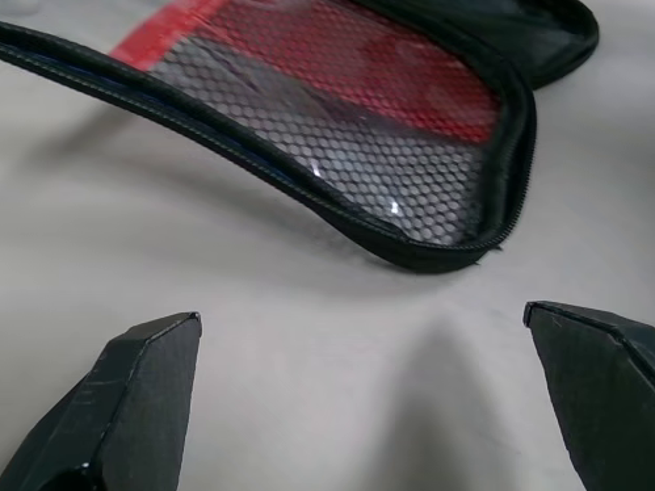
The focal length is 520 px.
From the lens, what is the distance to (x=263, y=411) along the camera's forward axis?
11.1 cm

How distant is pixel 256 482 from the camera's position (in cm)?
10.1

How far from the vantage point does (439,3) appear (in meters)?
0.24

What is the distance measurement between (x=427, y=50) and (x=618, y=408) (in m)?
0.16

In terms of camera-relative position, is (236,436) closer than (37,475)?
No

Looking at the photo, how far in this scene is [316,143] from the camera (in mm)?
145

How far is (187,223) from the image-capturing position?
0.14 meters

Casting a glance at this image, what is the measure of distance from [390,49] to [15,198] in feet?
0.44

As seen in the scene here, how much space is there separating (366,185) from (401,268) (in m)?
0.03

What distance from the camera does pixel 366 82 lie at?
0.18 metres

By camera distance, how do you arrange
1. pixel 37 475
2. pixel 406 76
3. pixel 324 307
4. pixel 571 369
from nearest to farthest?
pixel 37 475 < pixel 571 369 < pixel 324 307 < pixel 406 76

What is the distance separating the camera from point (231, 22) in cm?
17.2

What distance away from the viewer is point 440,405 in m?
0.12

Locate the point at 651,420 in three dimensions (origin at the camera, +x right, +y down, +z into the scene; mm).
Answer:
(42, 23, 67)

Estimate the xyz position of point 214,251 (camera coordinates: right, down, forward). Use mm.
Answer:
(-29, 2, 134)

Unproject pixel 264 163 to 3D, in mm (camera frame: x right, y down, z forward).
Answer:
(-14, -18, 115)

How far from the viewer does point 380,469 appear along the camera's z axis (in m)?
0.11

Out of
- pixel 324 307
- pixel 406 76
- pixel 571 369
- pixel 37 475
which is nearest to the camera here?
pixel 37 475

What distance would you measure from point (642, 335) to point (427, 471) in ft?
0.18

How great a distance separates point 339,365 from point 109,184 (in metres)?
0.08

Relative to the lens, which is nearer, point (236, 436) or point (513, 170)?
point (236, 436)

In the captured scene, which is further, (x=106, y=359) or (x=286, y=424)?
(x=286, y=424)

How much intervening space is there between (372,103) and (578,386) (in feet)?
0.36
